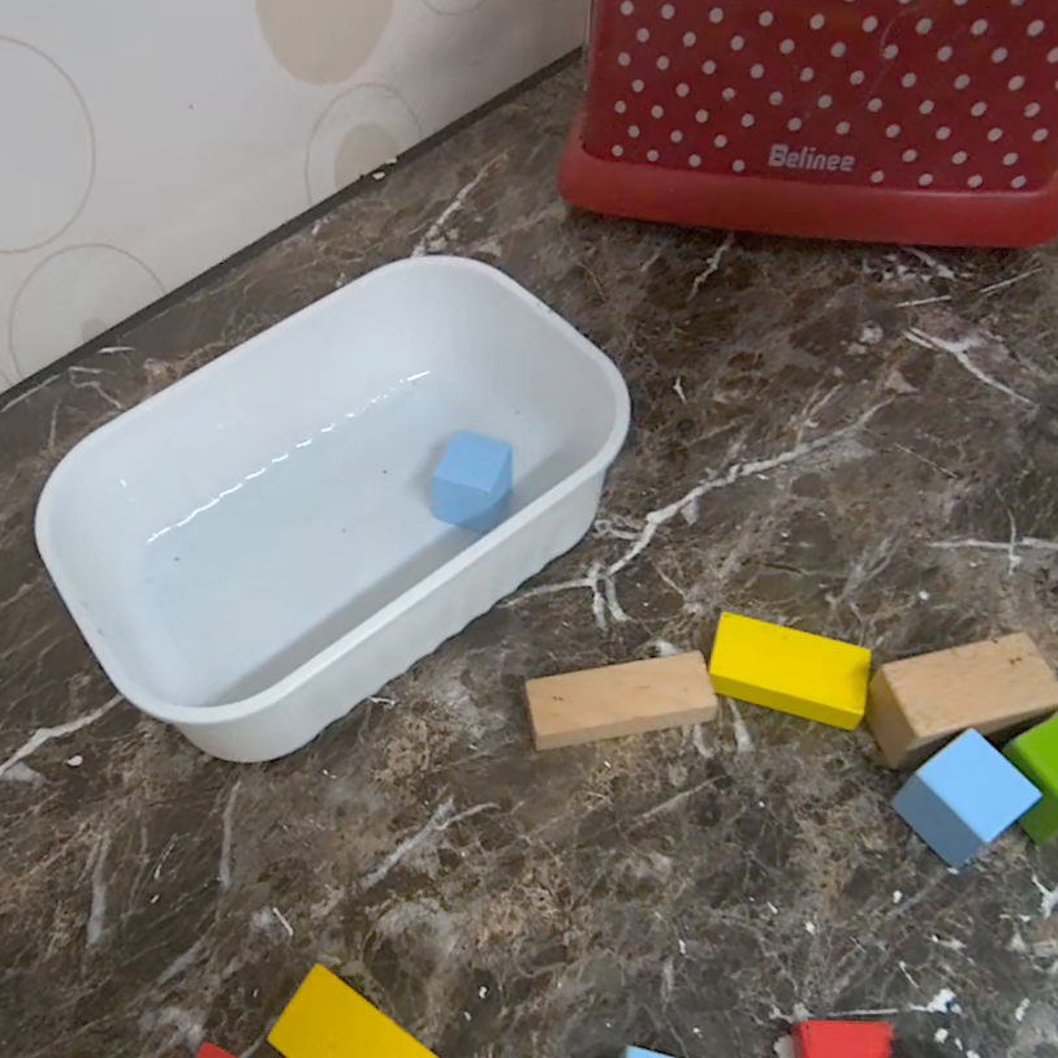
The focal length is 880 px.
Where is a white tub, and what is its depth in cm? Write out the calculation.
Location: (253, 560)
Edges: (235, 349), (446, 636)
Apparent size = √((446 - 235)² + (636 - 349)²) = 356 px
Real size ≈ 16.8 cm
Distance = focal length × real size / apparent size = 880 × 16.8 / 356 = 41.5 cm
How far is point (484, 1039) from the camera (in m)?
0.308
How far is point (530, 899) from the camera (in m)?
0.332
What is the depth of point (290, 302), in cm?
53.2
